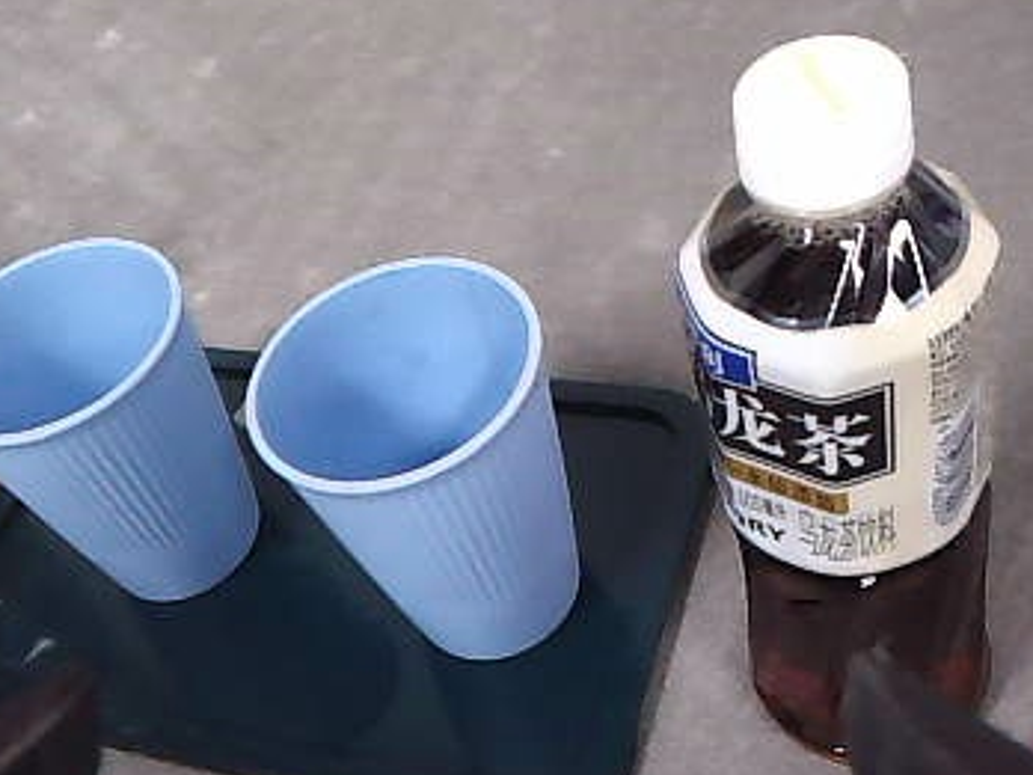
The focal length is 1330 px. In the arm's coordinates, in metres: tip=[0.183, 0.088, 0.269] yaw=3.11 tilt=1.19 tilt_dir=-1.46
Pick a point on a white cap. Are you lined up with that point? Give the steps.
White cap: pixel (820, 105)
Where the gripper would land if lowered vertically: below the image
Offset right in the image: about 0.050 m
Offset up in the image: about 0.133 m
Image right, in the arm's axes = (cos(yaw), sin(yaw)) = (cos(3.11), sin(3.11)) = (-1.000, 0.032)
Image up, in the arm's axes = (-sin(yaw), cos(yaw)) = (-0.032, -1.000)
Move = offset right * image right + offset up * image up = 0.050 * (-1.000, 0.032) + 0.133 * (-0.032, -1.000) = (-0.054, -0.131) m
Target = tip + move = (0.183, 0.088) + (-0.054, -0.131) = (0.129, -0.043) m
Length of the move = sqrt((-0.054)^2 + (-0.131)^2) = 0.142 m
Lined up (within 0.02 m)? 0.142 >= 0.02, so no
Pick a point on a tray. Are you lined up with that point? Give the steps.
Tray: pixel (286, 675)
Where the gripper would land if lowered vertically: below the image
Offset right in the image: about -0.136 m
Offset up in the image: about 0.169 m
Image right, in the arm's axes = (cos(yaw), sin(yaw)) = (cos(3.11), sin(3.11)) = (-1.000, 0.032)
Image up, in the arm's axes = (-sin(yaw), cos(yaw)) = (-0.032, -1.000)
Move = offset right * image right + offset up * image up = -0.136 * (-1.000, 0.032) + 0.169 * (-0.032, -1.000) = (0.131, -0.173) m
Target = tip + move = (0.183, 0.088) + (0.131, -0.173) = (0.314, -0.085) m
Length of the move = sqrt(0.131^2 + (-0.173)^2) = 0.217 m
Lined up (within 0.02 m)? 0.217 >= 0.02, so no
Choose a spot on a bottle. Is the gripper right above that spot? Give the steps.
Bottle: pixel (835, 274)
Where the gripper would land if lowered vertically: below the image
Offset right in the image: about 0.046 m
Offset up in the image: about 0.121 m
Image right, in the arm's axes = (cos(yaw), sin(yaw)) = (cos(3.11), sin(3.11)) = (-1.000, 0.032)
Image up, in the arm's axes = (-sin(yaw), cos(yaw)) = (-0.032, -1.000)
Move = offset right * image right + offset up * image up = 0.046 * (-1.000, 0.032) + 0.121 * (-0.032, -1.000) = (-0.050, -0.120) m
Target = tip + move = (0.183, 0.088) + (-0.050, -0.120) = (0.133, -0.032) m
Length of the move = sqrt((-0.050)^2 + (-0.120)^2) = 0.130 m
Lined up (within 0.02 m)? 0.130 >= 0.02, so no
